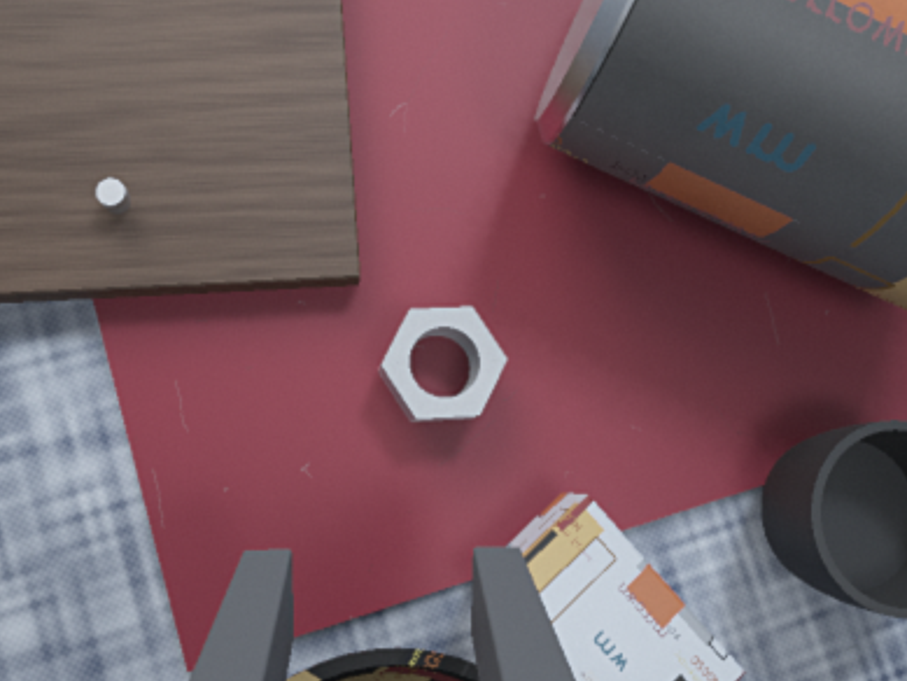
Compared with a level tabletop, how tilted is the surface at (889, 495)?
~0 degrees
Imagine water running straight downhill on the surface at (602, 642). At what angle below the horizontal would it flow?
~0 degrees
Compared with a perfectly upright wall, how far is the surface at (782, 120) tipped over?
~43 degrees
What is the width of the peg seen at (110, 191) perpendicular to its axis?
~0.6 cm
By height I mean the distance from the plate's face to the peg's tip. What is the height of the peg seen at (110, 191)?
~0.7 cm
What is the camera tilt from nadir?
~12 degrees
